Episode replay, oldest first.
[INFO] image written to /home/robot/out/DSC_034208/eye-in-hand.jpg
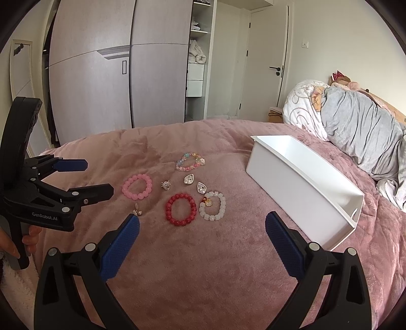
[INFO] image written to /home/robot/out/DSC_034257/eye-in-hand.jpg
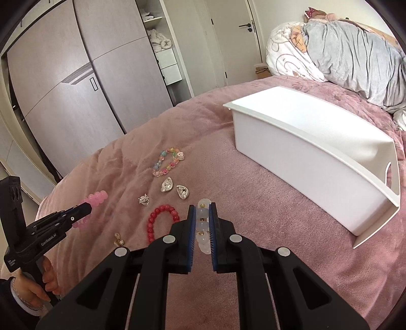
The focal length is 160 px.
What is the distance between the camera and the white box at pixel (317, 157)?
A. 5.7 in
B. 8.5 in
A.
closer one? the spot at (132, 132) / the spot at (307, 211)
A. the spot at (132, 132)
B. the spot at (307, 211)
B.
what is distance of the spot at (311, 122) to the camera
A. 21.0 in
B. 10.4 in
B.
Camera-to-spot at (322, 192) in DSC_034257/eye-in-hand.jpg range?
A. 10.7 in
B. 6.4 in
B.
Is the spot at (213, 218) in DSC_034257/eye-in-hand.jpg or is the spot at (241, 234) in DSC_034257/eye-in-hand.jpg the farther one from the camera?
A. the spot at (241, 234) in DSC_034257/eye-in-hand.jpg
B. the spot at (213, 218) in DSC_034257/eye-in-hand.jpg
A.
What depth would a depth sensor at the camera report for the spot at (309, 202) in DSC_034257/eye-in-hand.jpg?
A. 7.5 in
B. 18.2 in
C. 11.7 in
A.
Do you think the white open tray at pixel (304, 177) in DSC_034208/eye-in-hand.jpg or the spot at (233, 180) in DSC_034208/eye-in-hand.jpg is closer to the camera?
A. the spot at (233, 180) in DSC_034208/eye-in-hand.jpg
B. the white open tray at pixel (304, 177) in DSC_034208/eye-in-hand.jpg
B.
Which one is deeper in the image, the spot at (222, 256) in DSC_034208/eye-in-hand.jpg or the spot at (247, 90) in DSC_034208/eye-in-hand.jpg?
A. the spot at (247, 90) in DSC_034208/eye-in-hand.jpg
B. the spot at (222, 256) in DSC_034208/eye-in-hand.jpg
A.
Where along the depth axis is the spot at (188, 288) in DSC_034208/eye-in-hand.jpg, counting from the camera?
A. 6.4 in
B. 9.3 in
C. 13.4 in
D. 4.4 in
A.
